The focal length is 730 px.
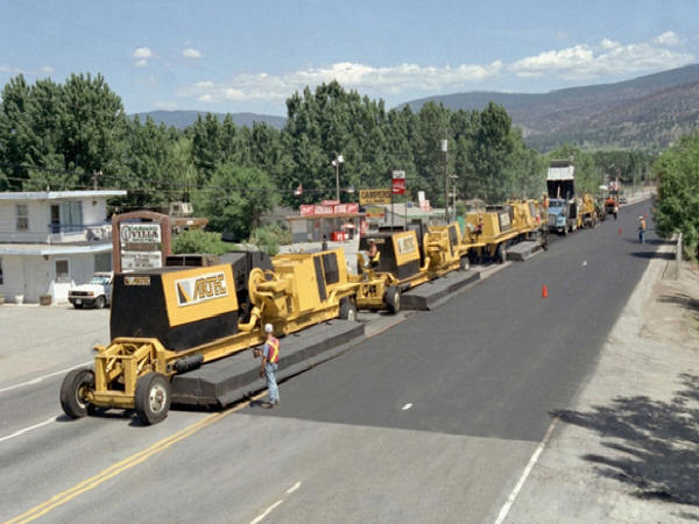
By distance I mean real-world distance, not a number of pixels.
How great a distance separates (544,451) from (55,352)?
17683 mm

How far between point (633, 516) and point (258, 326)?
11.3 meters

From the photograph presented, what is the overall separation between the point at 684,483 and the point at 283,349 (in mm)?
10451

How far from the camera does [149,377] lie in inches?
603

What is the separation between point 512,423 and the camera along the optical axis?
1489 centimetres

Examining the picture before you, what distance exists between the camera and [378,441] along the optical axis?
546 inches

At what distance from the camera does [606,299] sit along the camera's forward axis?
30.0 metres

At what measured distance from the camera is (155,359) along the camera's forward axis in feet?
53.0

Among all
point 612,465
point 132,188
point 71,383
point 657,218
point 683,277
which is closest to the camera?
point 612,465

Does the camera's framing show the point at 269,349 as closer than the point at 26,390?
Yes

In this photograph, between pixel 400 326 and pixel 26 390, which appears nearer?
pixel 26 390

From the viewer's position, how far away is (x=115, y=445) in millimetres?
14250

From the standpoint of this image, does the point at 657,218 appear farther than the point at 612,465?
Yes

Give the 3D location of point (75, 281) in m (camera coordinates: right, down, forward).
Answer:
(-14.64, 1.03, 39.09)

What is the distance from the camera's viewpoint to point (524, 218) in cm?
5012

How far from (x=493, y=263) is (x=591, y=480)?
32.0 meters

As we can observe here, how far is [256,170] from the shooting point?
2923 inches

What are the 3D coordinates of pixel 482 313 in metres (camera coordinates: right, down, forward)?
(5.02, 1.95, 27.58)

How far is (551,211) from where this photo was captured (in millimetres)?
61594

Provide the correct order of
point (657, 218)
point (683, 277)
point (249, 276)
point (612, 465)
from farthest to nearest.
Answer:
point (657, 218), point (683, 277), point (249, 276), point (612, 465)

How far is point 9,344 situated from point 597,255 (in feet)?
112

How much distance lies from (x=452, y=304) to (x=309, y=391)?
1348 cm

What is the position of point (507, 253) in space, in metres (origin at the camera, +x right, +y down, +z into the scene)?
(9.54, -0.53, 44.28)
